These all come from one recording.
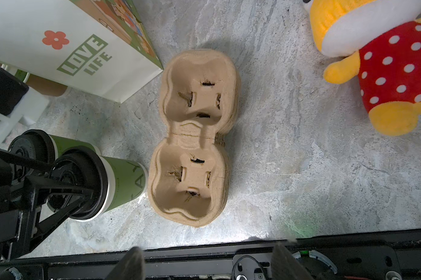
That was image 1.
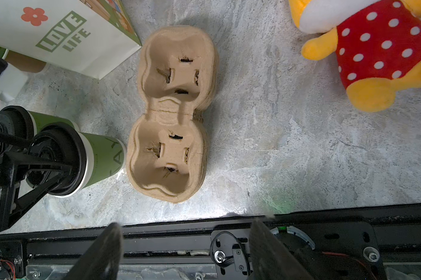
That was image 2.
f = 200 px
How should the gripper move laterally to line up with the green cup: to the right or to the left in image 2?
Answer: Left.
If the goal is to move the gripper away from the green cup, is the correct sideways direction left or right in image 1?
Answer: Right.
